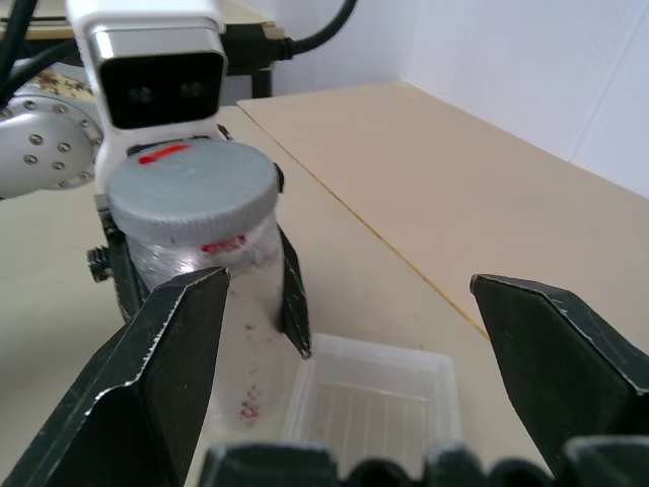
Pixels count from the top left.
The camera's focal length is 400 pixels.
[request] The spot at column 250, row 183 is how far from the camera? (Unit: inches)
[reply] Its depth is about 4.6in.
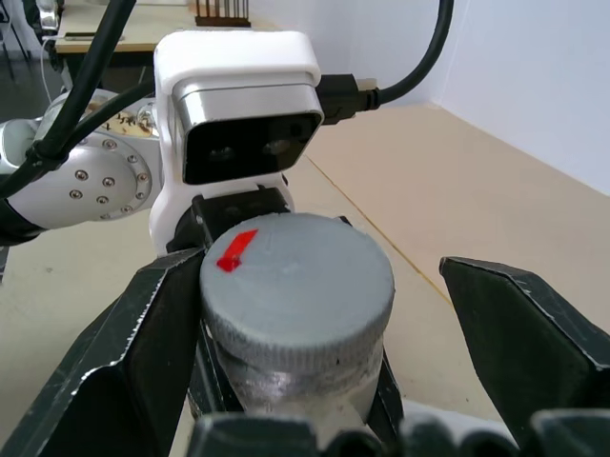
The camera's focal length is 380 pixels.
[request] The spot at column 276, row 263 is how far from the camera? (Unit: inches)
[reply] Its depth is about 3.6in.
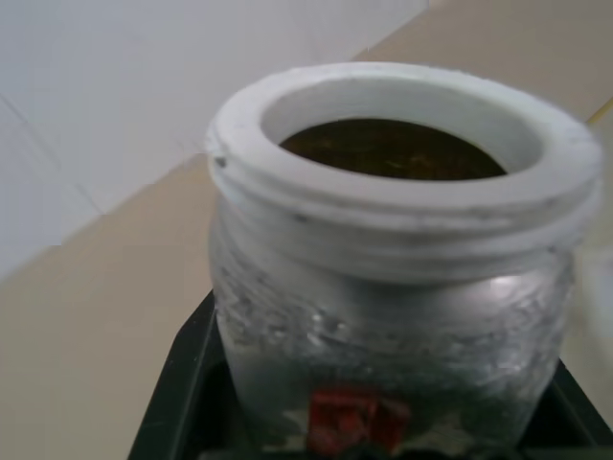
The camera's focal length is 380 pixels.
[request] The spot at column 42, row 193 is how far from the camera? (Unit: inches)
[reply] Its depth is about 18.1in.
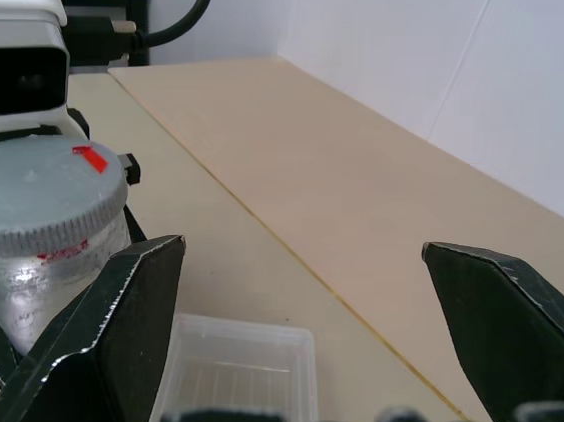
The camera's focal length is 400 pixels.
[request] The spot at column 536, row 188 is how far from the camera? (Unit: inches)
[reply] Its depth is about 23.2in.
